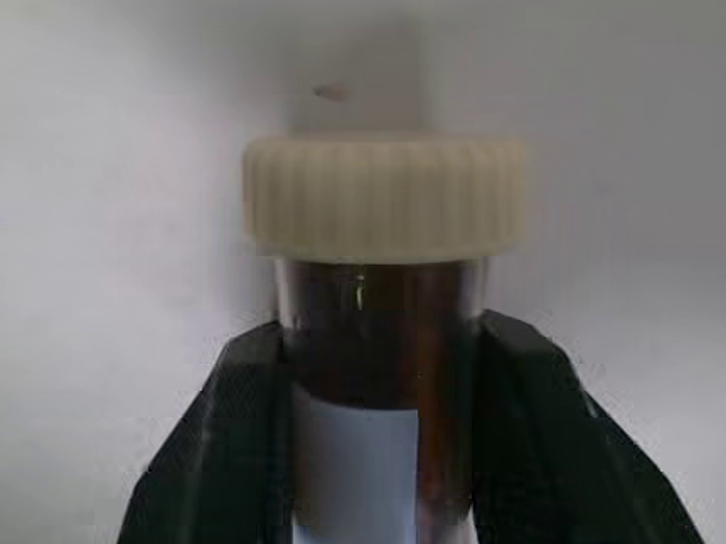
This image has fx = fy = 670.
### quick q: the cream cap at (381,201) under 160 mm from the cam? (yes/no)
yes

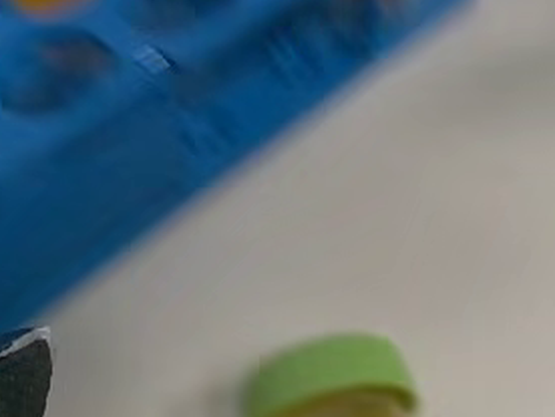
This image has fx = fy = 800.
### quick q: the green cap at (332,373) under 80 mm from the cam? (yes/no)
no

